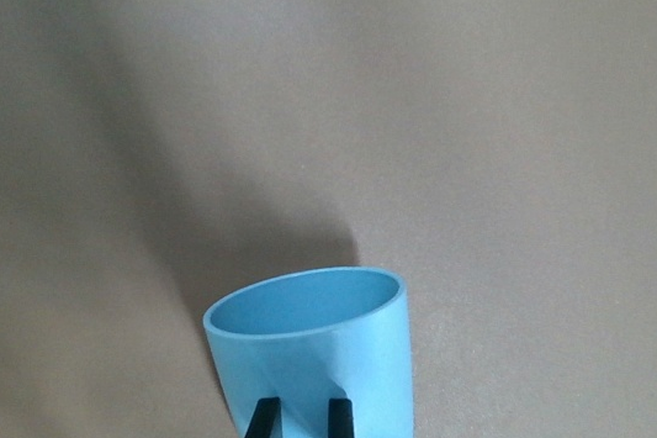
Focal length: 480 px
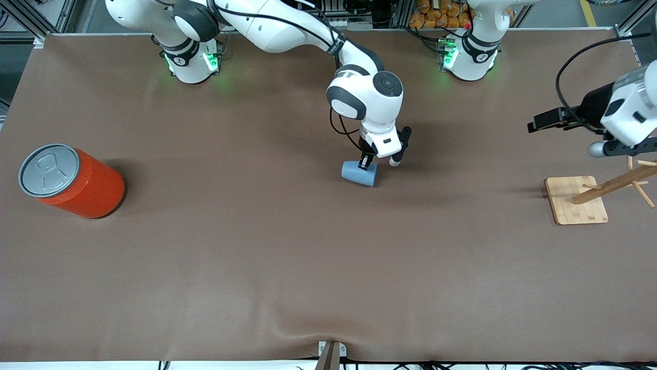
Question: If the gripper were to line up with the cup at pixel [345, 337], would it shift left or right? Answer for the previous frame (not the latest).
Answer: right

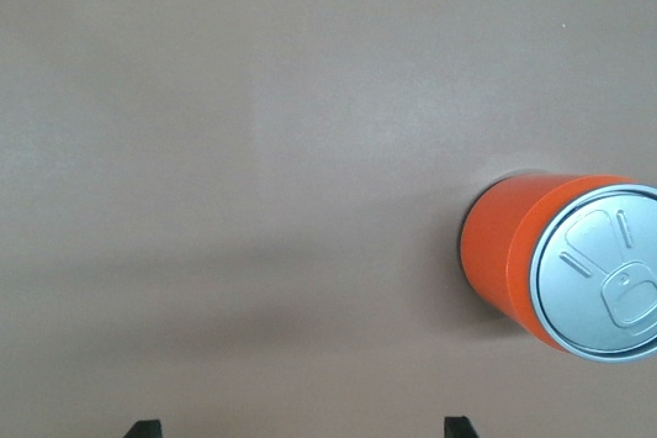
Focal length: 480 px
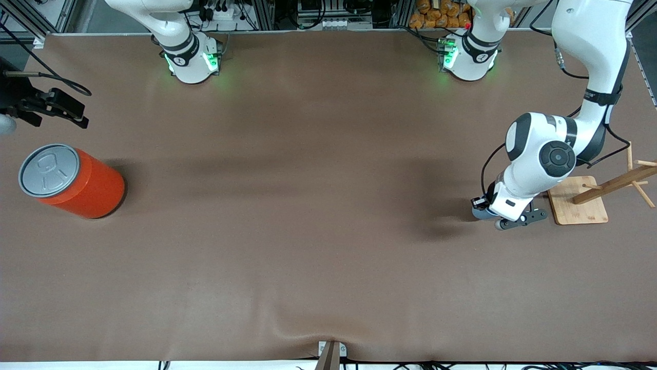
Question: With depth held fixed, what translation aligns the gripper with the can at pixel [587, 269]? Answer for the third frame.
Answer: right by 23.9 cm; up by 1.3 cm

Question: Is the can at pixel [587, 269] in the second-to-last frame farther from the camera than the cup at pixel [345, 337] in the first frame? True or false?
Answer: true

